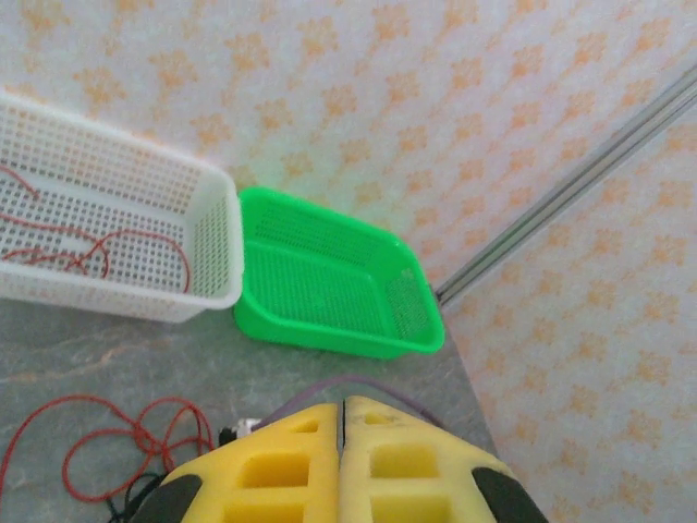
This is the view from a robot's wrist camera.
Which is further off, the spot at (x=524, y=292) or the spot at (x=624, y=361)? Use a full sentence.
Between the spot at (x=524, y=292) and the spot at (x=624, y=361), the greater distance from the camera belongs to the spot at (x=524, y=292).
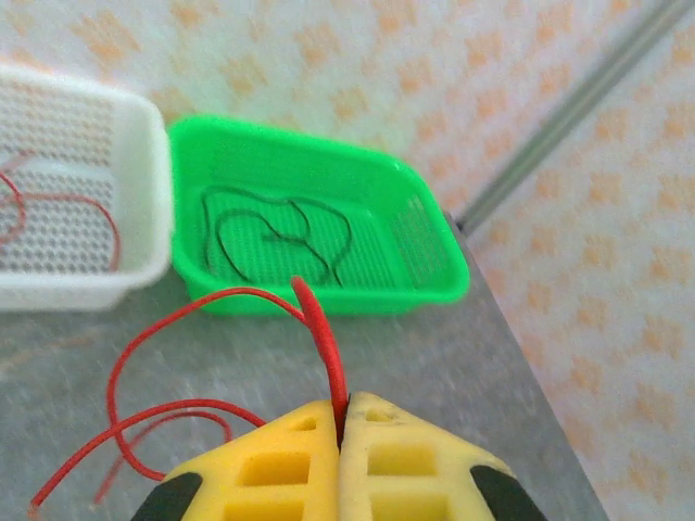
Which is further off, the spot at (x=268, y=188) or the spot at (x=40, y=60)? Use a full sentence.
Between the spot at (x=268, y=188) and the spot at (x=40, y=60), the greater distance from the camera belongs to the spot at (x=268, y=188).
